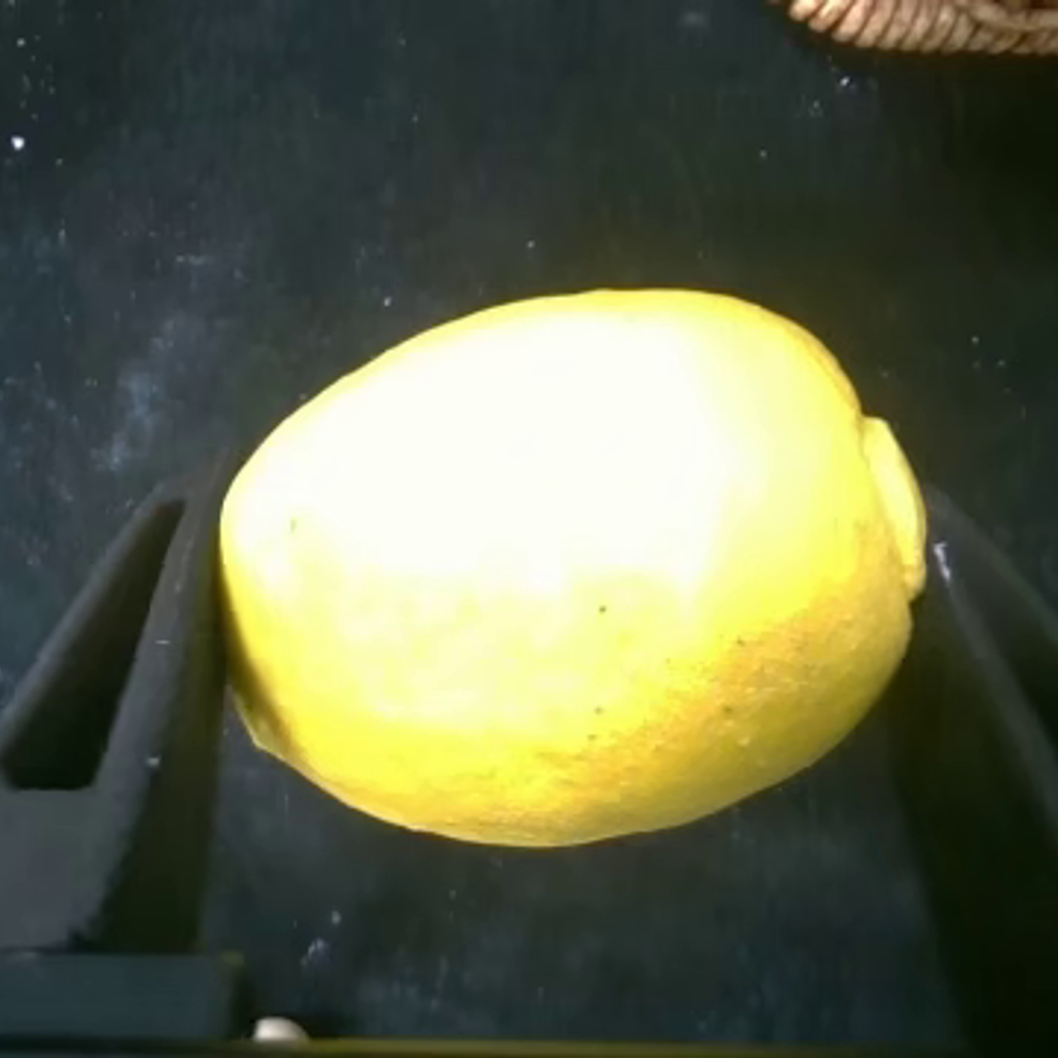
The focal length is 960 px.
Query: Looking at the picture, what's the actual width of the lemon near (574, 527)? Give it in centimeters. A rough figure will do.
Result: 7cm
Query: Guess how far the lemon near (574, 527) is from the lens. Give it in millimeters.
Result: 85mm
